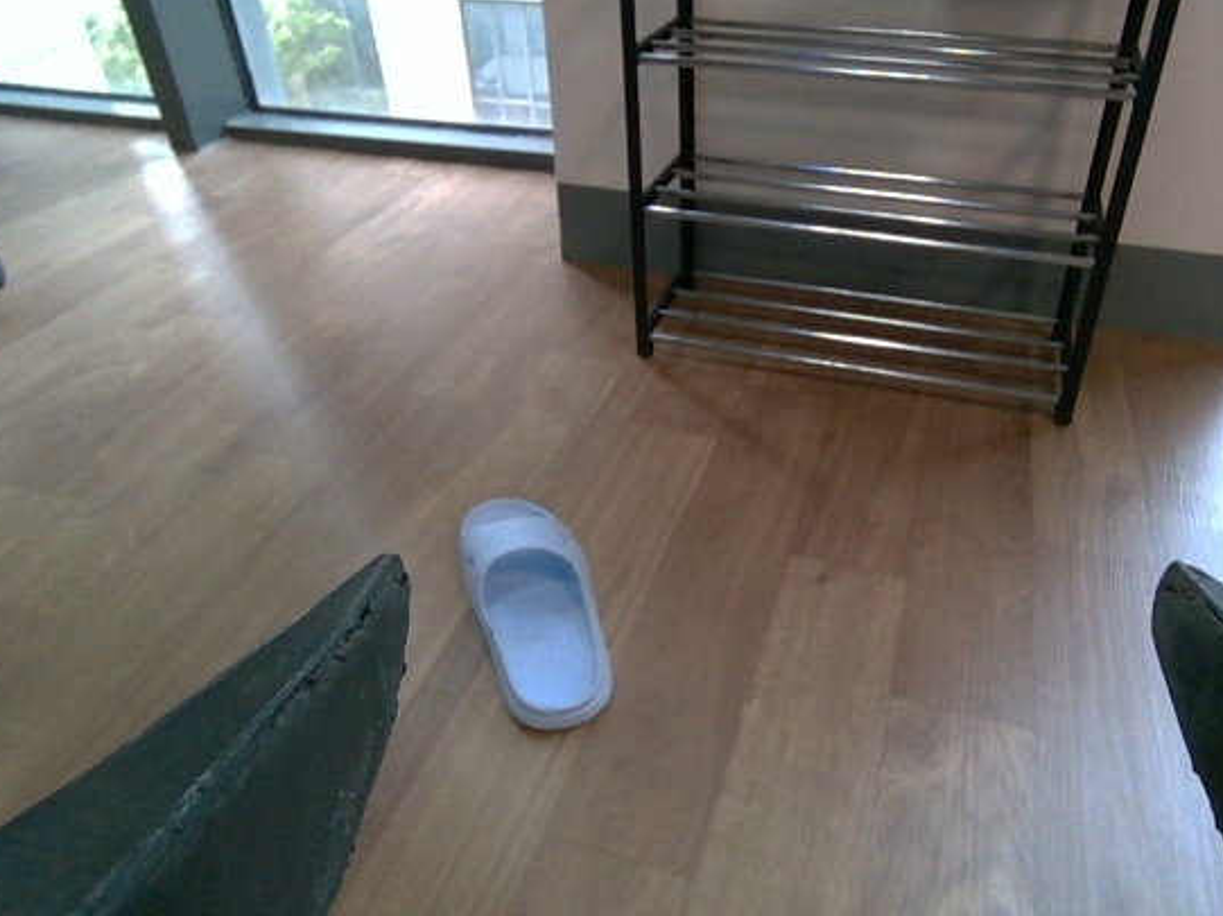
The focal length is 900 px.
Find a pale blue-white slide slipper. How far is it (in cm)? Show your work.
Position in the image: (530, 582)
Endpoints: (483, 625), (593, 598)
Size in the image = sqrt((593 - 483)^2 + (625 - 598)^2) = 113 px
True size: about 9.4 cm
Depth = focal length * true size / size in the image = 900 * 9.4 / 113 = 74.9 cm
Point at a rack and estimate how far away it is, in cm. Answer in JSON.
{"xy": [982, 351], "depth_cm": 114.5}
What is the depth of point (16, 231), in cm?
140.6
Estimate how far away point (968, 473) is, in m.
0.92
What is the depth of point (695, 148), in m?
1.23
